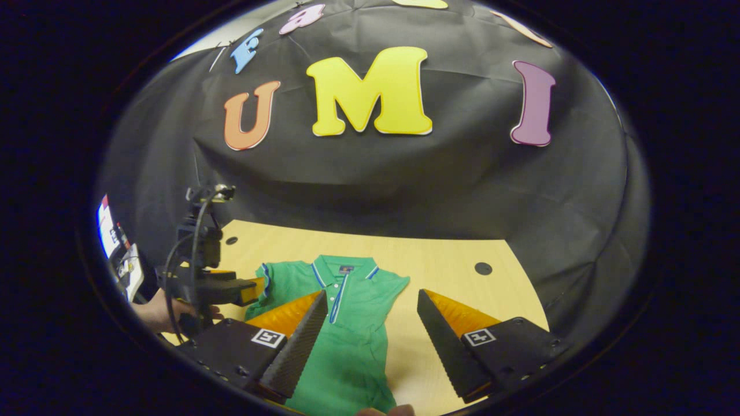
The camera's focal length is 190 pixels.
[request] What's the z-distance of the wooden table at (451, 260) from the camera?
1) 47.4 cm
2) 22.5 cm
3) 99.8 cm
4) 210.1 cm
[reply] 1
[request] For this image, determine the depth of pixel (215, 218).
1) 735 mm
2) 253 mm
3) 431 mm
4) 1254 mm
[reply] 1
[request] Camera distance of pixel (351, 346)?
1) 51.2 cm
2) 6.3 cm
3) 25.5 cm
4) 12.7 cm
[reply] 3
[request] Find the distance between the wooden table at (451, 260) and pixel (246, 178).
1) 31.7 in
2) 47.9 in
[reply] 1
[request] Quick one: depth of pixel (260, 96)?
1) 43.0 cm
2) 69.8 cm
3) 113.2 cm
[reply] 1
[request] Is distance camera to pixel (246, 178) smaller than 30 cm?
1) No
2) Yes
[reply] 1
